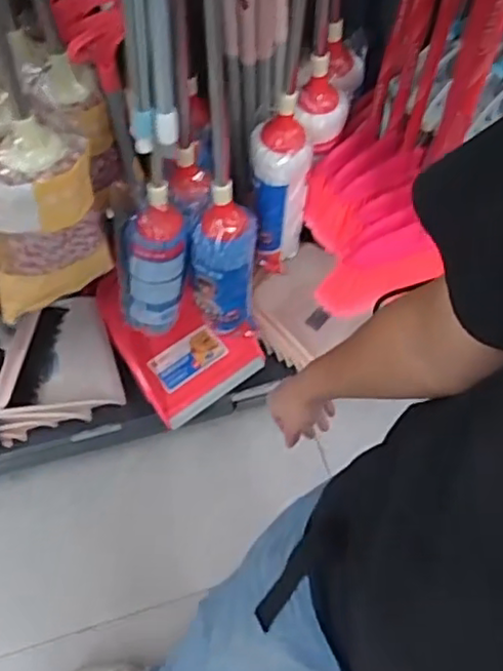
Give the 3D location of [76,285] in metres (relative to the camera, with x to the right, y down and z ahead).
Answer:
(-0.279, -0.081, 1.045)

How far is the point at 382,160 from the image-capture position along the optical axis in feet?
3.683

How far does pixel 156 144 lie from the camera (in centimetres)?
87.1

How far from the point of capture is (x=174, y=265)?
3.669ft

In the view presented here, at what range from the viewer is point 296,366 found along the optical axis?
1505mm

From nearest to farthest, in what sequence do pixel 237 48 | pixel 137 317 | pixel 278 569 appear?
1. pixel 278 569
2. pixel 237 48
3. pixel 137 317

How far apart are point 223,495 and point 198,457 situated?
0.379 feet

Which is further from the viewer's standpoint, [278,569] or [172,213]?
[172,213]

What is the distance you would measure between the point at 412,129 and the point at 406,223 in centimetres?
19.6

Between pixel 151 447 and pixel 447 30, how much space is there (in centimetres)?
109.6

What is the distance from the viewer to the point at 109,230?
3.842ft

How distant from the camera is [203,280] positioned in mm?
1135

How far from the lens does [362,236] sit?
3.459ft

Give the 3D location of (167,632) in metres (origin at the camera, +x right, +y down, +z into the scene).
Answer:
(-0.179, 0.620, 1.483)

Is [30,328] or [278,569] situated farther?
[30,328]

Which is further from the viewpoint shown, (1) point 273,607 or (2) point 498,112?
(2) point 498,112

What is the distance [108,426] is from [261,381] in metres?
0.350

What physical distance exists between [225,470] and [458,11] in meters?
1.126

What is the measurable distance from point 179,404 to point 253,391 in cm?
17.8

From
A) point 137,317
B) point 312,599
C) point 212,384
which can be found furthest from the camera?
point 212,384

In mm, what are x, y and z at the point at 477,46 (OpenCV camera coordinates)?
(279, -355, 775)

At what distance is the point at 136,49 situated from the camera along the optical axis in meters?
0.784

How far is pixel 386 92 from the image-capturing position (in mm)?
1104
